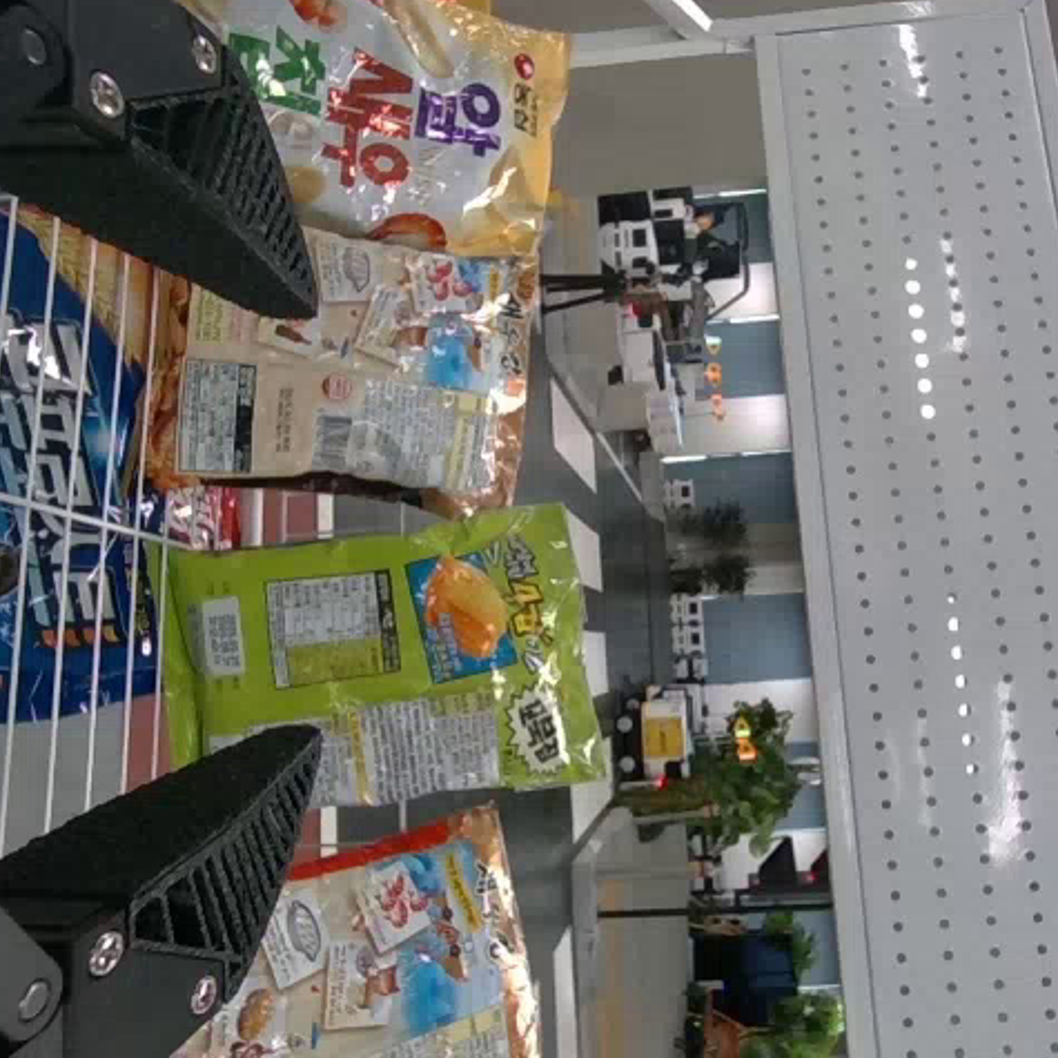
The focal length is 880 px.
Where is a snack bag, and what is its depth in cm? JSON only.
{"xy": [424, 647], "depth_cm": 48.2}
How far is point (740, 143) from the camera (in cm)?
232.0
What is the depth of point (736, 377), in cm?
802.5
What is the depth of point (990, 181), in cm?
55.0
